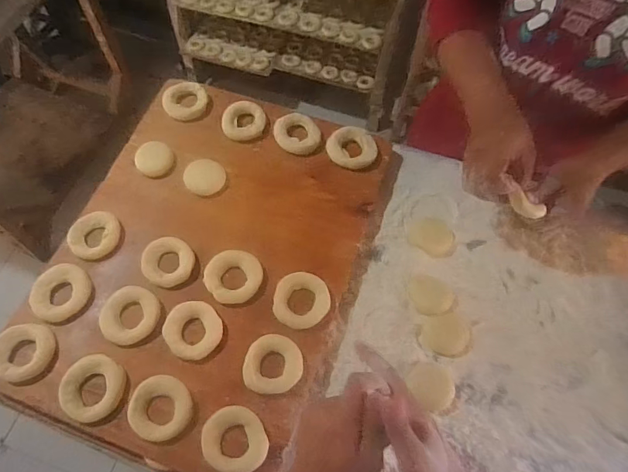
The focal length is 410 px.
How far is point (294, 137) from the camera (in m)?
0.689
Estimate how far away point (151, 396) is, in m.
0.518
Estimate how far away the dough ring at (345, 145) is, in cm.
68.2
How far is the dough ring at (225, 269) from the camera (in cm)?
59.7
